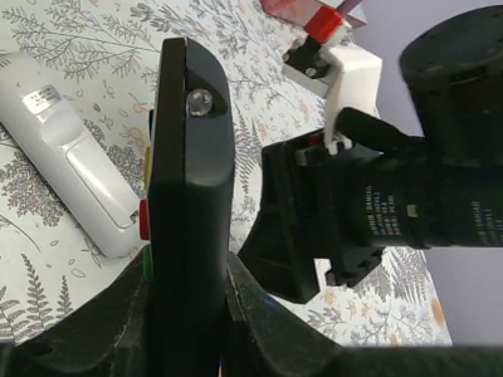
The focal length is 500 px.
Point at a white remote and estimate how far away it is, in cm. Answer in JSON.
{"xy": [38, 117], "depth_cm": 29.1}
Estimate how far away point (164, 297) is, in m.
0.085
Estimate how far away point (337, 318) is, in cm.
50.3
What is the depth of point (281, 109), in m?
0.560
